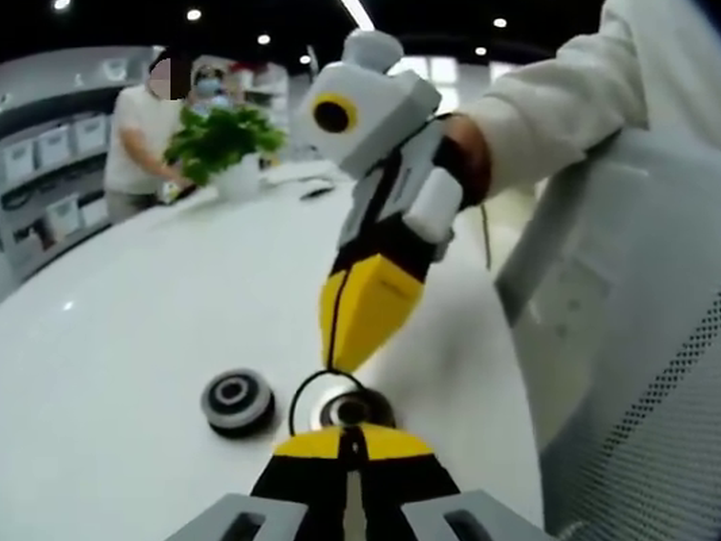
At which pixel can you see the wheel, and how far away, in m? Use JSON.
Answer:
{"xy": [360, 409], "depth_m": 0.130}

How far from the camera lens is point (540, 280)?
241mm

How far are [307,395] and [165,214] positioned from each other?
36.22 inches

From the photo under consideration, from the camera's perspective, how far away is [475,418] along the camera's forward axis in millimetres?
138

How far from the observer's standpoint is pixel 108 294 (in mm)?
297

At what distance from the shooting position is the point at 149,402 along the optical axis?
0.473 ft

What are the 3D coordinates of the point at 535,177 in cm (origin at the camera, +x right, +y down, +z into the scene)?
(14.4, -7.9, 19.8)

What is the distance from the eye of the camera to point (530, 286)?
24.9 cm

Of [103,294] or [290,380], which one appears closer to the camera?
[290,380]

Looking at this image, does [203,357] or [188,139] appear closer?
[203,357]

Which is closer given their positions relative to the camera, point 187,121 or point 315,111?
point 315,111

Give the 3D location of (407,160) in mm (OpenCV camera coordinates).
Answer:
(26, -59, 145)

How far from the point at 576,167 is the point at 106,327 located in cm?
51.5

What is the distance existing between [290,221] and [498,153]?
39.4 cm

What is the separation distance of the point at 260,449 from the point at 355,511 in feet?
0.20

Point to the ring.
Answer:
[302,396]

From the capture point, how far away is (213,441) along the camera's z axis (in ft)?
0.41

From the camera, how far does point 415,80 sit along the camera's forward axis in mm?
140

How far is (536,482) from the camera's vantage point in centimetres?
9.4
